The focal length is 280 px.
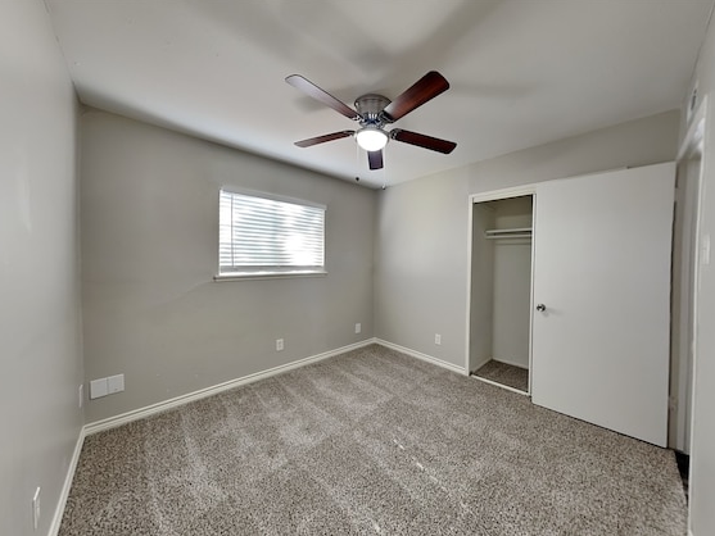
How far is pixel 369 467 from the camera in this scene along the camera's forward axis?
174cm

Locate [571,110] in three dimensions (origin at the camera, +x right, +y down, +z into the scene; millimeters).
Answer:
(1513, -1105, 1889)

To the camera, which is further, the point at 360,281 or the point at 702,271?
the point at 360,281

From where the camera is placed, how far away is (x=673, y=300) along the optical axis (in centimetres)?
183

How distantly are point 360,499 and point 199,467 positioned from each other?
1.01 metres

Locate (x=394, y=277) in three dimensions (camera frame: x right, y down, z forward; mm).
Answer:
(532, 130, 3831)

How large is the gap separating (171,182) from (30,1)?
4.43ft

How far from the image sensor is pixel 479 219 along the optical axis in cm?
308

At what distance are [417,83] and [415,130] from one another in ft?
3.36

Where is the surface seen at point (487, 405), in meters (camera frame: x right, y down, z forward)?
(1.15, 1.21, 2.40)

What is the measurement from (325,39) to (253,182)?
5.77 feet

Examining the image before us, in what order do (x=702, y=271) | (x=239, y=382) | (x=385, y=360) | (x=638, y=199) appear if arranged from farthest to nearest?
(x=385, y=360), (x=239, y=382), (x=638, y=199), (x=702, y=271)

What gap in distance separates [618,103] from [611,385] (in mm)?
2016

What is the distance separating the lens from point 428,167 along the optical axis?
3.13m

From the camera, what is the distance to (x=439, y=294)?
331cm

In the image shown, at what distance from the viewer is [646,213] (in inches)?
73.9

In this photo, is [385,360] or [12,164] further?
[385,360]

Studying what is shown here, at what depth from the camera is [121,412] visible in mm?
2232

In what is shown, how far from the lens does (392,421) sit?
221 centimetres

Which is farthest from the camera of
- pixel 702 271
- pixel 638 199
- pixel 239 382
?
pixel 239 382

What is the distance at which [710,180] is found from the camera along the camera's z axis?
1.14 metres

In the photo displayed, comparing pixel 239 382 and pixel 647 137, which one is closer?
pixel 647 137

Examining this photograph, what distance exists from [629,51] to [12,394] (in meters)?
2.96
